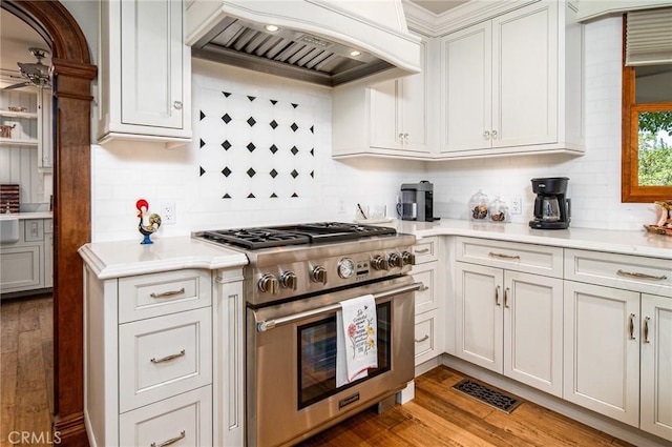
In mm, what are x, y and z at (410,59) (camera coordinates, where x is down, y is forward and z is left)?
(-932, 2182, -421)

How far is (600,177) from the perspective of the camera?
2.51m

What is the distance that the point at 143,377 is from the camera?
1.44 meters

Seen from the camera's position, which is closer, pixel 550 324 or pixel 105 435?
pixel 105 435

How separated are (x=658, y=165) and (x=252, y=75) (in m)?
2.57

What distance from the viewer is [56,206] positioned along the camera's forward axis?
1.81 m

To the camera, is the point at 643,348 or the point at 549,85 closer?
the point at 643,348

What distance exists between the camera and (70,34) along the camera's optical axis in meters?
1.81

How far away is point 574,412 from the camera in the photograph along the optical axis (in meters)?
2.13

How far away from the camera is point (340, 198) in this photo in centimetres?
290

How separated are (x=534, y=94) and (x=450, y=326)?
1645mm

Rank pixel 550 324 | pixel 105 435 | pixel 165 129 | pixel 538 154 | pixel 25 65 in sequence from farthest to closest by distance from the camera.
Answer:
pixel 25 65 > pixel 538 154 > pixel 550 324 > pixel 165 129 > pixel 105 435

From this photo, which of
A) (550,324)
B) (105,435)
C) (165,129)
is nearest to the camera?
(105,435)

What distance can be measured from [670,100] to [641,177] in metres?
0.48

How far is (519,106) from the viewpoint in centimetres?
260

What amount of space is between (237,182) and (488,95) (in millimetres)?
1884

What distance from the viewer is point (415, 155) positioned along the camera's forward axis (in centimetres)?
297

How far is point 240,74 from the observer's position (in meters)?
2.36

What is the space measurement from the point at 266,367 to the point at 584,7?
9.41ft

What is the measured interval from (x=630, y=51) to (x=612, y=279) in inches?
57.9

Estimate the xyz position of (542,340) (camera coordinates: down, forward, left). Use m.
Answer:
(0.66, 2.17, -1.17)

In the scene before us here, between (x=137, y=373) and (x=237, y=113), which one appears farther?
(x=237, y=113)

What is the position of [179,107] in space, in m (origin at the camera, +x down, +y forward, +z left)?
(-0.55, 1.81, 0.74)
